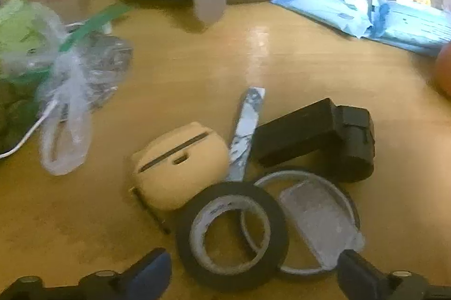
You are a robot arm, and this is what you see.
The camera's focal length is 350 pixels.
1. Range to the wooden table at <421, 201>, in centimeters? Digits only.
26.4
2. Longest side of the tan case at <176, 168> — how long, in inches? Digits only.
2.8
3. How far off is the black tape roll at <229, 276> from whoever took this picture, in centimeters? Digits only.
20.6
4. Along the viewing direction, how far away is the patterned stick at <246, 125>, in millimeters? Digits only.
286
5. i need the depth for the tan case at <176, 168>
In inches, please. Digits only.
8.9
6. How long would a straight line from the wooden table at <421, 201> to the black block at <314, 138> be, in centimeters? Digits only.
10.9
